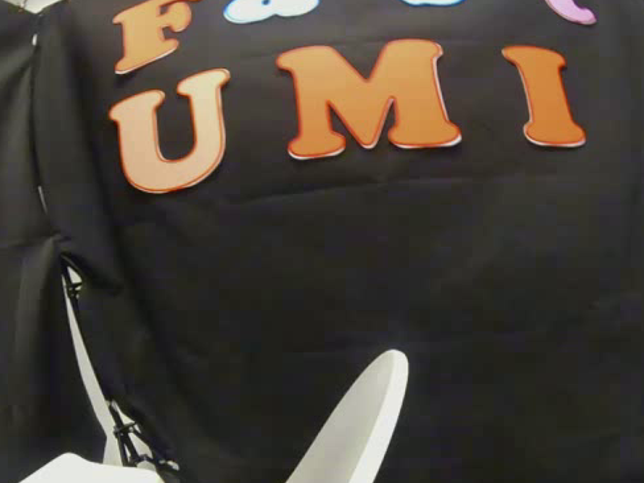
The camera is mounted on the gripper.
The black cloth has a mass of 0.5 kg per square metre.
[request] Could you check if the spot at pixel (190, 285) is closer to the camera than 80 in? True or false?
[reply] True
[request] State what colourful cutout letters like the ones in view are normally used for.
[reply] They are normally used to spell out words or names on a display or decoration.
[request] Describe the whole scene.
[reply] A black cloth backdrop fills most of the view, with orange letters U, M and I attached near the top. Above them is a partly cut-off row of letters in orange, blue and white, and pink. White gripper parts show at the bottom, and dark ties are visible at a gap in the cloth on the left.
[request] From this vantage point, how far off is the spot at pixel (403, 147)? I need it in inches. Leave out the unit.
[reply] 40.0
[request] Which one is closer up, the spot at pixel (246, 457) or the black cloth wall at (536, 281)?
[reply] black cloth wall at (536, 281)
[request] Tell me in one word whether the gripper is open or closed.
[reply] Open
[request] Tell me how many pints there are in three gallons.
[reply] 24 pints
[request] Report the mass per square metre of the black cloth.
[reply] The black cloth has a mass of 0.5 kg per square metre.
